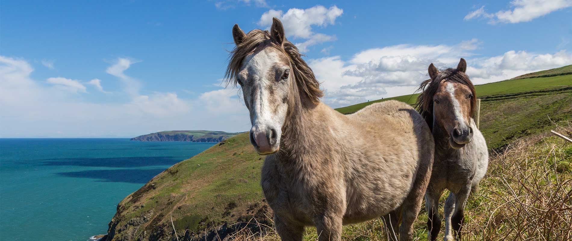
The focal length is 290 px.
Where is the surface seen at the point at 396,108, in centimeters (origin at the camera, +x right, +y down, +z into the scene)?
(167, -18, 445)

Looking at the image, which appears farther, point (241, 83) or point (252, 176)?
point (252, 176)

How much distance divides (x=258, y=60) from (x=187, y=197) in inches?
1386

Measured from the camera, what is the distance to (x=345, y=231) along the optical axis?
248 inches

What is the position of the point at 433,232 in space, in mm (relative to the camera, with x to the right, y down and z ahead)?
(2366, 1796, 4730)

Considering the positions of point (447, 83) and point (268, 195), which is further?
point (447, 83)

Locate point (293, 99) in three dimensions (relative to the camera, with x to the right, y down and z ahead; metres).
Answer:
(0.07, -0.21, 2.89)

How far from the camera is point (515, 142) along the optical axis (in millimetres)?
11828

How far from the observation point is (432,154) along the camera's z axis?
412cm

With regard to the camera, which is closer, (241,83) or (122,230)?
(241,83)

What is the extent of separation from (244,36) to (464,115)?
3.18 m

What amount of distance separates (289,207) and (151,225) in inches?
1380

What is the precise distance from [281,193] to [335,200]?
0.53 metres

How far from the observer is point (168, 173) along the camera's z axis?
44406 millimetres

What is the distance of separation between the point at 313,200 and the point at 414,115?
2473 mm

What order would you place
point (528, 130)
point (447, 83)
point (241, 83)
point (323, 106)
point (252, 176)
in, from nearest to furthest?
point (241, 83)
point (323, 106)
point (447, 83)
point (528, 130)
point (252, 176)

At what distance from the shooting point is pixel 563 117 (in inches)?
664

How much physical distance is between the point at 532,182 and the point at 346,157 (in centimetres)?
365

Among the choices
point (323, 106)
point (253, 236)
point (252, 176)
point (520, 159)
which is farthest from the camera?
point (252, 176)

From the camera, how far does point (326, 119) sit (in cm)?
323

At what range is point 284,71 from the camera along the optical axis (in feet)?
8.89

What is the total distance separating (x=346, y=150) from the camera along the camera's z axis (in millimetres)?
3168

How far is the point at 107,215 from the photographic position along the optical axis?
219 ft
